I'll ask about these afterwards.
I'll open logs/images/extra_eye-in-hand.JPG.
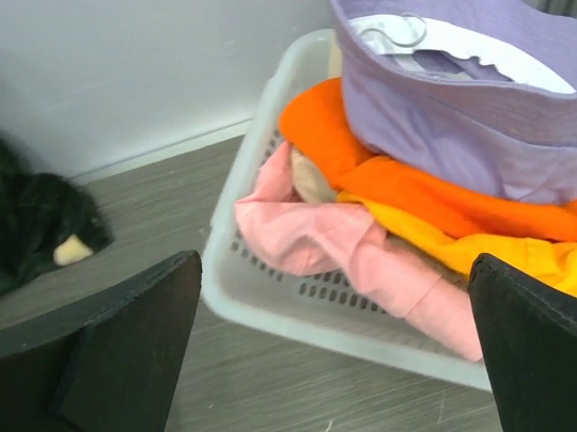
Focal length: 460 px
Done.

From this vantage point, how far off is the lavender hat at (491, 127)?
The distance between the lens and the lavender hat at (491, 127) is 26.1 centimetres.
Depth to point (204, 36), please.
Seen from the camera, point (204, 36) lies at a depth of 43.3 centimetres.
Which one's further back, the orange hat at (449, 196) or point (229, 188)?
As for the orange hat at (449, 196) and point (229, 188), the farther away is point (229, 188).
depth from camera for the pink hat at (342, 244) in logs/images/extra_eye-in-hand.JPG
The depth of the pink hat at (342, 244) in logs/images/extra_eye-in-hand.JPG is 28.7 centimetres.
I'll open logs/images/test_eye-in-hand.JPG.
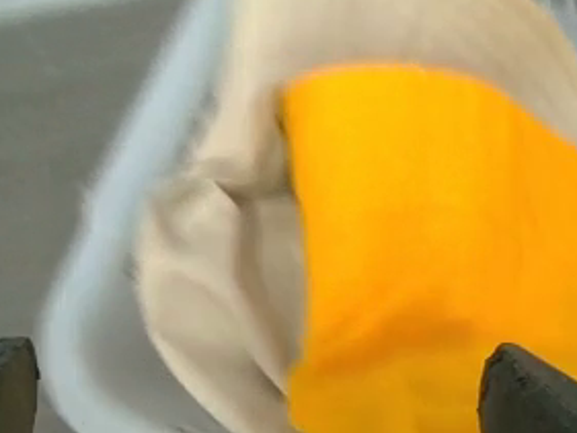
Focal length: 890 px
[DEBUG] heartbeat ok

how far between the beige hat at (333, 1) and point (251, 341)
The distance of the beige hat at (333, 1) from point (251, 341) is about 11.1 centimetres.
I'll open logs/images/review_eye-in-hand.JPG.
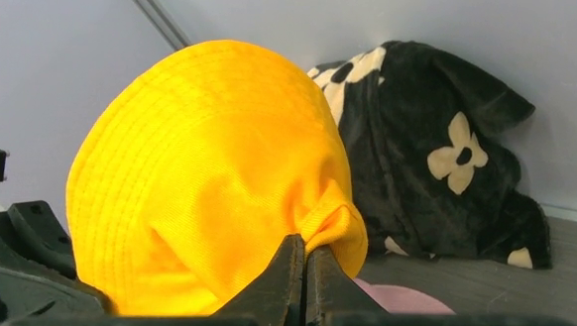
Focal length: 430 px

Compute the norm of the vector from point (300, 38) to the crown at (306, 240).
A straight line from point (300, 38) to the crown at (306, 240) would be 59.6 centimetres long.
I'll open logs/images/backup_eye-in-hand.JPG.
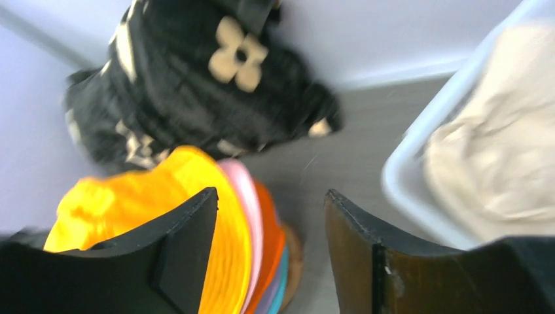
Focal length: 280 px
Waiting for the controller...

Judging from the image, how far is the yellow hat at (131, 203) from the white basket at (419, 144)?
The Euclidean distance from the yellow hat at (131, 203) to the white basket at (419, 144) measures 28.0 centimetres.
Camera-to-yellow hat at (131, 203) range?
The yellow hat at (131, 203) appears at a camera distance of 26.1 centimetres.
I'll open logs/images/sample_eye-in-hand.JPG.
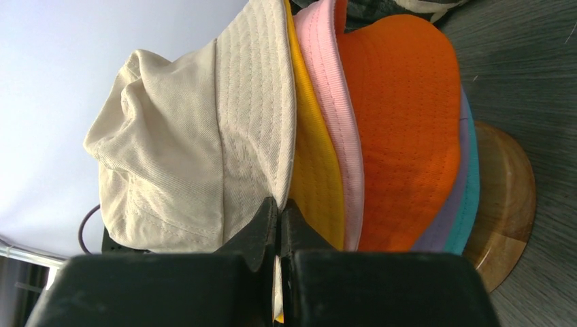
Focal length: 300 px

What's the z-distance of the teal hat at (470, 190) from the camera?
The camera sees the teal hat at (470, 190) at a depth of 17.2 centimetres.
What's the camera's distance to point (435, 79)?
From the viewpoint of this photo, point (435, 79) is 15.7 centimetres away.
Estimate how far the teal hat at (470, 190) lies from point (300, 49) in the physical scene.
As the crow flies, point (300, 49) to the teal hat at (470, 190) is 12.7 centimetres.
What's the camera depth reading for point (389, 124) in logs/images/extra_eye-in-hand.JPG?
Point (389, 124) in logs/images/extra_eye-in-hand.JPG is at a depth of 30.5 centimetres.
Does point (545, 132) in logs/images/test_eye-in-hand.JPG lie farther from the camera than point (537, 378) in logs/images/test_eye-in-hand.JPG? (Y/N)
Y
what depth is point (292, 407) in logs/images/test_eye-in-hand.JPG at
Point (292, 407) in logs/images/test_eye-in-hand.JPG is at a depth of 25.1 centimetres.
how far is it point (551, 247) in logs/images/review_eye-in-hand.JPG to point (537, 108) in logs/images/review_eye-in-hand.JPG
The straight-line distance between point (551, 247) in logs/images/review_eye-in-hand.JPG and point (537, 108) in logs/images/review_eye-in-hand.JPG is 19.9 centimetres.
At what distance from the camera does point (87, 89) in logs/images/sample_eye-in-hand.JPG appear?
The image puts point (87, 89) in logs/images/sample_eye-in-hand.JPG at a depth of 79.9 centimetres.
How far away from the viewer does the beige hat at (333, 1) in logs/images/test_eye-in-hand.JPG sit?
The beige hat at (333, 1) in logs/images/test_eye-in-hand.JPG lies at roughly 28.5 centimetres from the camera.
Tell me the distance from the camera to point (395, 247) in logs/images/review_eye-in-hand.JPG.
Measured from the camera, point (395, 247) in logs/images/review_eye-in-hand.JPG is 62.9 centimetres away.
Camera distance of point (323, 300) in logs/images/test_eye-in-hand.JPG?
The range from the camera to point (323, 300) in logs/images/test_eye-in-hand.JPG is 27.0 centimetres.
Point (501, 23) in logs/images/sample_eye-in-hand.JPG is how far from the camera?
The distance between the lens and point (501, 23) in logs/images/sample_eye-in-hand.JPG is 26.2 centimetres.
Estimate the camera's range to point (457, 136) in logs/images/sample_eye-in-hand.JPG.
The camera is separated from point (457, 136) in logs/images/sample_eye-in-hand.JPG by 15.1 centimetres.
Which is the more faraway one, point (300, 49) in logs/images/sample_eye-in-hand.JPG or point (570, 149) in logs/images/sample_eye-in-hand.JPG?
Seen from the camera, of point (300, 49) in logs/images/sample_eye-in-hand.JPG and point (570, 149) in logs/images/sample_eye-in-hand.JPG the further one is point (570, 149) in logs/images/sample_eye-in-hand.JPG.
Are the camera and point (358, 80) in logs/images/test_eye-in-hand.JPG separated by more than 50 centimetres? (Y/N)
N
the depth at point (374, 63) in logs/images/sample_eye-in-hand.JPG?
The distance from the camera to point (374, 63) in logs/images/sample_eye-in-hand.JPG is 16.0 centimetres.
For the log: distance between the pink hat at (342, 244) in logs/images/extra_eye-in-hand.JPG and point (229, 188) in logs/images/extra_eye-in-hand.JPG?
A string stretched from the pink hat at (342, 244) in logs/images/extra_eye-in-hand.JPG to point (229, 188) in logs/images/extra_eye-in-hand.JPG would measure 11.4 centimetres.
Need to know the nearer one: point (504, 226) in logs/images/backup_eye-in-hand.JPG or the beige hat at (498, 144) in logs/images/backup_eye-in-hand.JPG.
Of the two, point (504, 226) in logs/images/backup_eye-in-hand.JPG and the beige hat at (498, 144) in logs/images/backup_eye-in-hand.JPG, the one nearest the camera is point (504, 226) in logs/images/backup_eye-in-hand.JPG.
